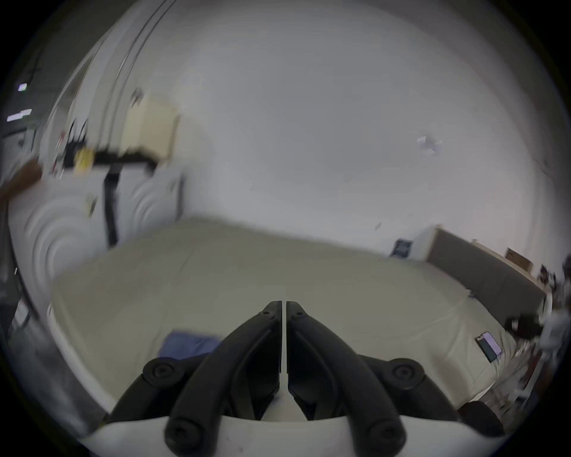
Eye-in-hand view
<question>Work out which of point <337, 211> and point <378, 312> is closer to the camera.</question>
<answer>Point <378, 312>.</answer>
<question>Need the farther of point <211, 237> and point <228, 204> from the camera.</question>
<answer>Point <228, 204>.</answer>
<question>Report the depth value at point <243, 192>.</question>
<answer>119.6 cm.</answer>
